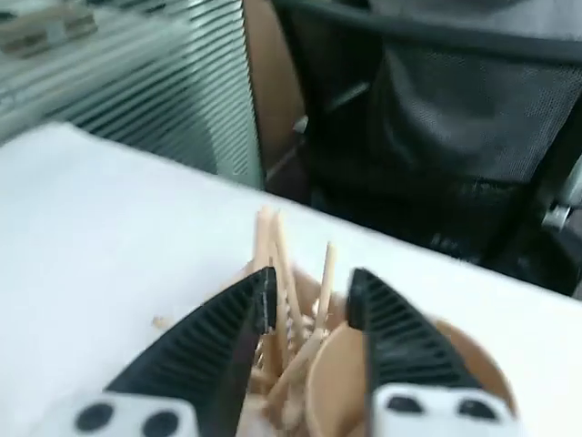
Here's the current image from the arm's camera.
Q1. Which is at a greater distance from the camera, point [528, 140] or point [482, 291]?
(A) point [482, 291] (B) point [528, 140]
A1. (B)

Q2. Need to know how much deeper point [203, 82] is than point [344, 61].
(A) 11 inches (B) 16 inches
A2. (A)

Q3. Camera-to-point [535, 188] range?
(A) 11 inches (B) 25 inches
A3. (B)

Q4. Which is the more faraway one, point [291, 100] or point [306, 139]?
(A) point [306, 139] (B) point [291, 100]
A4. (B)

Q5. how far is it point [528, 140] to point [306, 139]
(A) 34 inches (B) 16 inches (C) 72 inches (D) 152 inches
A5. (B)

